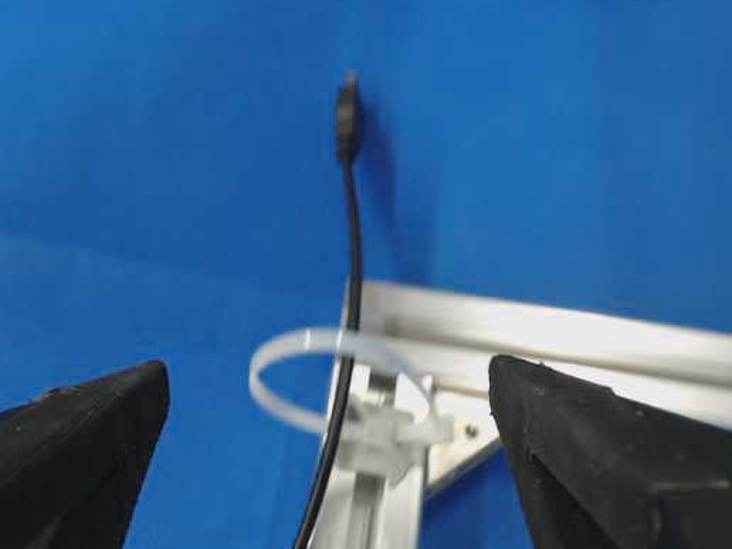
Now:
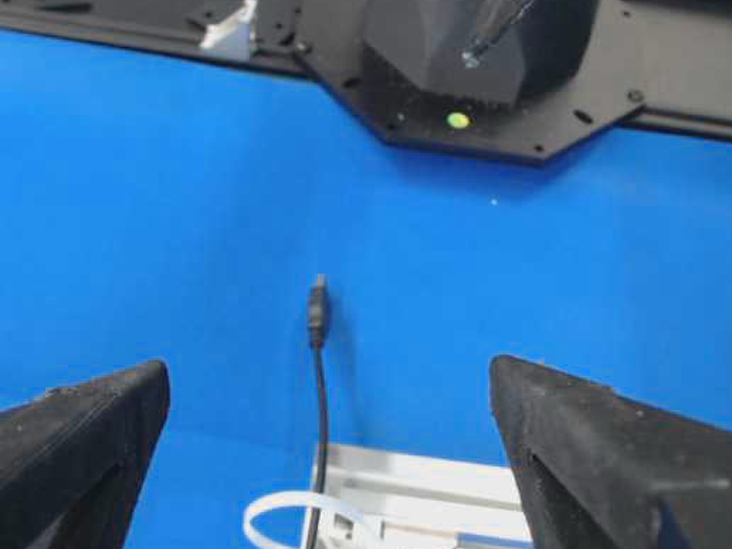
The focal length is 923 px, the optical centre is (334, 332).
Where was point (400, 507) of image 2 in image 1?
[457, 361]
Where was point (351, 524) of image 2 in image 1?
[391, 385]
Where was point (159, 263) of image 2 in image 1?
[146, 56]
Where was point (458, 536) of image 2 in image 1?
hidden
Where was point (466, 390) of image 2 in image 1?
[536, 222]
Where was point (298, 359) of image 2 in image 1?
[322, 179]
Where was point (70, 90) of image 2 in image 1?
out of view
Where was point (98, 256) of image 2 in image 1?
[69, 46]
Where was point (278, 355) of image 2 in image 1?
[297, 173]
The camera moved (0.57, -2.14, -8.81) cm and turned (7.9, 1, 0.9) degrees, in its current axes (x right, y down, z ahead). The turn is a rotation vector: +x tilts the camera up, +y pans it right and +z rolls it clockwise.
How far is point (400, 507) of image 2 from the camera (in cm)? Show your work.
Same point in image 1: (457, 361)
Lens distortion: small
Corrected for the turn = (457, 361) rotated by (-7.9, -1, -0.9) degrees = (444, 488)
Disparity in x = 444 - 400 = 44 px
Pixels from centre = 444 - 334 = 110 px
Depth = (focal length * move right - pixels from centre * move ahead) / disparity = (923 * 0.57 - 110 * (-8.81)) / 44 = (526.11 - (-969.1)) / 44 = 1495.21 / 44 = 34.0 cm
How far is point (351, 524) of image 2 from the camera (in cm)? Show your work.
Same point in image 1: (391, 385)
Lens distortion: small
Corrected for the turn = (391, 385) rotated by (-7.9, -1, -0.9) degrees = (378, 514)
Disparity in x = 378 - 351 = 27 px
Pixels from centre = 378 - 334 = 44 px
Depth = (focal length * move right - pixels from centre * move ahead) / disparity = (923 * 0.57 - 44 * (-8.81)) / 27 = (526.11 - (-387.64)) / 27 = 913.75 / 27 = 33.8 cm
